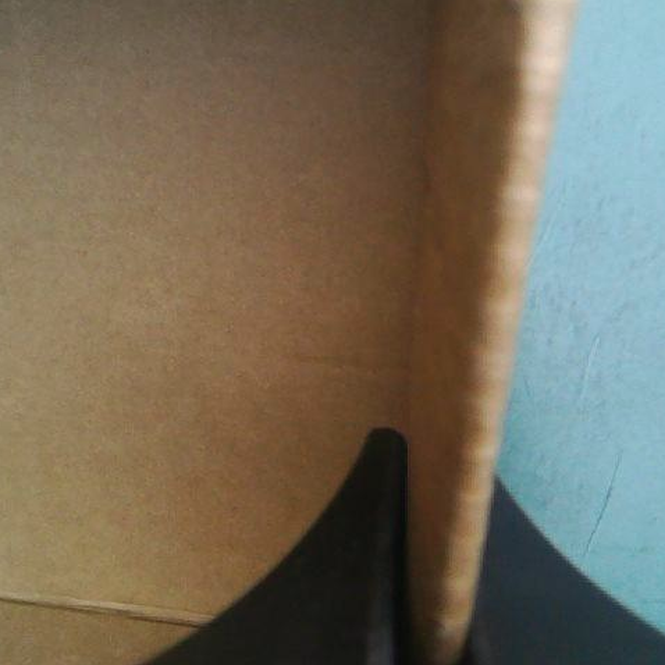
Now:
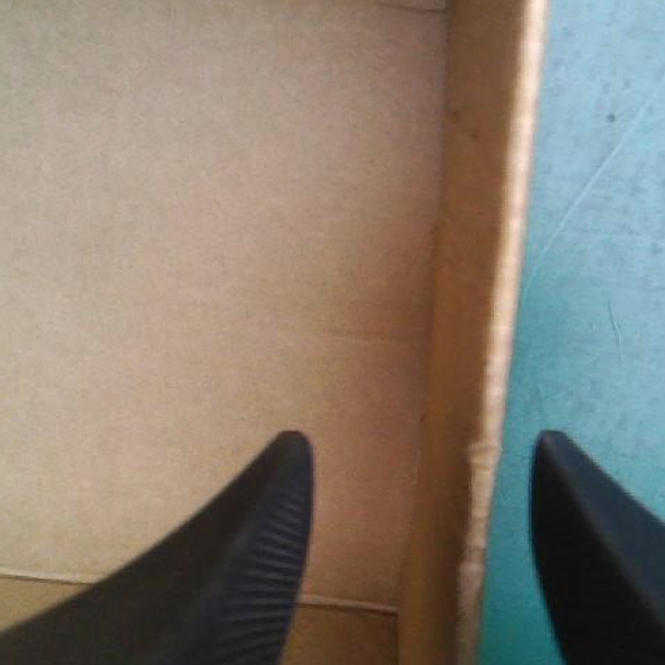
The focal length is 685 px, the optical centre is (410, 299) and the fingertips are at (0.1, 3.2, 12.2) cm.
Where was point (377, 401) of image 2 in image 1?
[353, 434]
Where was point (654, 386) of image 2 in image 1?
[561, 432]
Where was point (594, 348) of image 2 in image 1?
[518, 407]
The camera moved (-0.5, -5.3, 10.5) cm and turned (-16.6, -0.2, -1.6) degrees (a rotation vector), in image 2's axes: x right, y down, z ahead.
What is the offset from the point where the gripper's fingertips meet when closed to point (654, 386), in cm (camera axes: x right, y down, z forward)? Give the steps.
Same point in image 1: (561, 432)
Lens distortion: small
With the camera's turn undone = (561, 432) rotated by (16.6, 0.2, 1.6) degrees = (560, 236)
Shift in y = 236 - 386 = -150 px
Pixels from centre = 236 - 299 = -63 px
Depth = (focal length * move down - pixels from centre * move ahead) / shift = (685 * (-5.3) - (-63) * 10.5) / (-150) = (-3630.5 - (-661.5)) / (-150) = -2969 / (-150) = 19.8 cm
Right of the camera = (x - centre x) * depth / focal length = (654 - 410) * 19.8 / 685 = 7.1 cm
Down from the camera = (y - centre y) * depth / focal length = (386 - 299) * 19.8 / 685 = 2.5 cm
From the fingertips = (right, down, depth) - fingertips = (7.1, 2.5, 19.8) - (0.1, 3.2, 12.2) = (7.0, -0.7, 7.6) cm
Would the fingertips close on that exact spot? no
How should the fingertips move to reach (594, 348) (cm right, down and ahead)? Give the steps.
Same point in image 1: (518, 407)
Lens distortion: small
With the camera's turn undone = (518, 407) rotated by (16.6, 0.2, 1.6) degrees = (520, 210)
Shift in y = 210 - 348 = -138 px
Pixels from centre = 210 - 299 = -89 px
Depth = (focal length * move down - pixels from centre * move ahead) / shift = (685 * (-5.3) - (-89) * 10.5) / (-138) = (-3630.5 - (-934.5)) / (-138) = -2696 / (-138) = 19.5 cm
Right of the camera = (x - centre x) * depth / focal length = (594 - 410) * 19.5 / 685 = 5.2 cm
Down from the camera = (y - centre y) * depth / focal length = (348 - 299) * 19.5 / 685 = 1.4 cm
From the fingertips = (right, down, depth) - fingertips = (5.2, 1.4, 19.5) - (0.1, 3.2, 12.2) = (5.1, -1.8, 7.3) cm
Would the fingertips close on that exact spot? no
